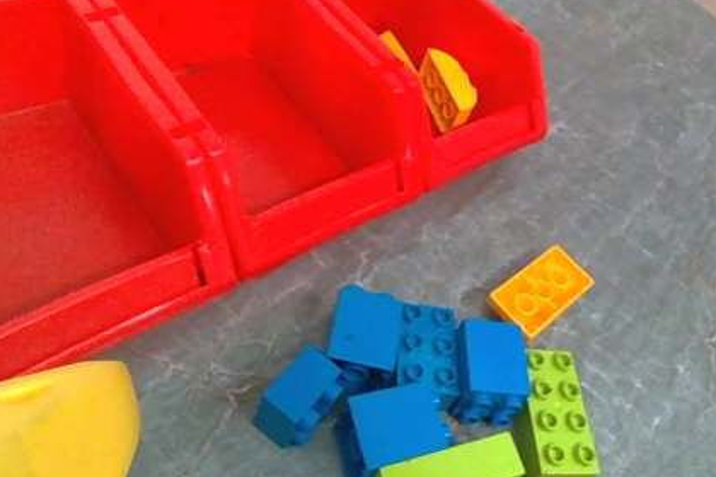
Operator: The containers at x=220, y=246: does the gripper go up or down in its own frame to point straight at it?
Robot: Down.
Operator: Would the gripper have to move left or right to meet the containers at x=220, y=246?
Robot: Left.
